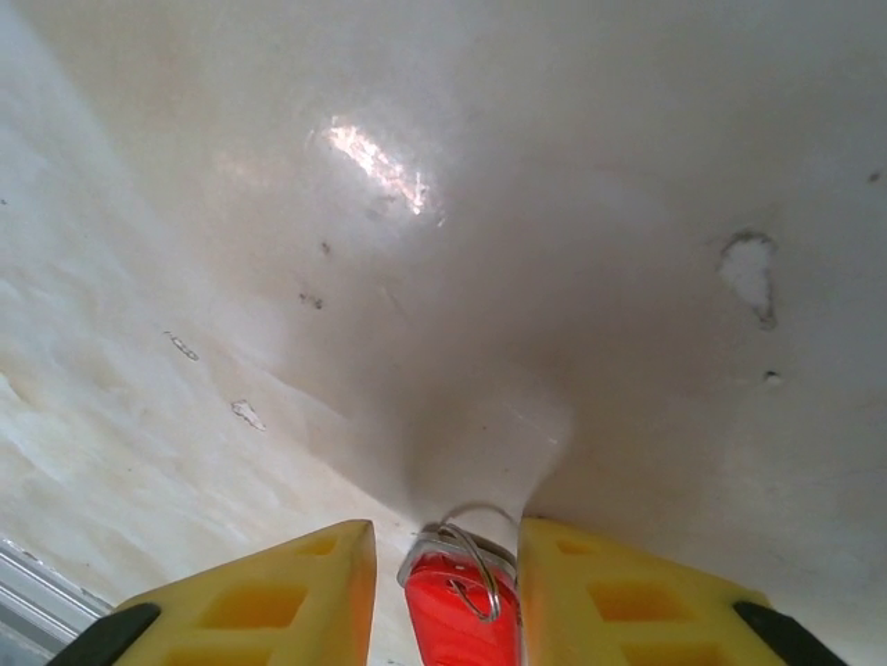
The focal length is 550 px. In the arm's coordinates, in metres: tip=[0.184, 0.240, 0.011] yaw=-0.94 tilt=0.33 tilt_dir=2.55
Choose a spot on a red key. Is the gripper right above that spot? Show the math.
Red key: pixel (458, 618)
Going straight down, the gripper lands at: (453, 528)
Error right in the image ≈ 0.002 m
Error up in the image ≈ -0.020 m
Image right, in the arm's axes = (cos(yaw), sin(yaw)) = (cos(-0.94), sin(-0.94)) = (0.590, -0.808)
Image up, in the arm's axes = (-sin(yaw), cos(yaw)) = (0.808, 0.590)
Move = error right * image right + error up * image up = 0.002 * (0.590, -0.808) + (-0.020) * (0.808, 0.590) = (-0.015, -0.013) m
New position = tip + move = (0.184, 0.240) + (-0.015, -0.013) = (0.169, 0.227) m
Distance to move = sqrt((-0.015)^2 + (-0.013)^2) = 0.01985 m
Lined up (within 0.02 m)? 0.01985 < 0.02, so yes
